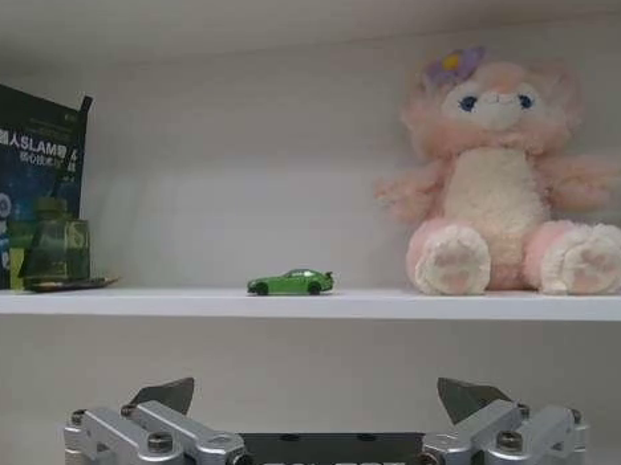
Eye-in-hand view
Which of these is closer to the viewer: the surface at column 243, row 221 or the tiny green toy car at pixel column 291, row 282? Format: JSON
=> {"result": "tiny green toy car at pixel column 291, row 282"}
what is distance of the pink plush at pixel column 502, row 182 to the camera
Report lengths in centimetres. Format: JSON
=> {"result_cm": 53.7}
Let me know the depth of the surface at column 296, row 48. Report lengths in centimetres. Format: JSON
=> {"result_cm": 72.1}
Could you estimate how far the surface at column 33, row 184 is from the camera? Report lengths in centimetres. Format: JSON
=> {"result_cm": 69.3}
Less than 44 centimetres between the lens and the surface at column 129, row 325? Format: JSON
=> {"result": false}
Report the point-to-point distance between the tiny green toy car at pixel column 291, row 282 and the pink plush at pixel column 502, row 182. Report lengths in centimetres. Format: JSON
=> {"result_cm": 23.8}
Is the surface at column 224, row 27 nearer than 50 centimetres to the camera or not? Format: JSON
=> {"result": false}
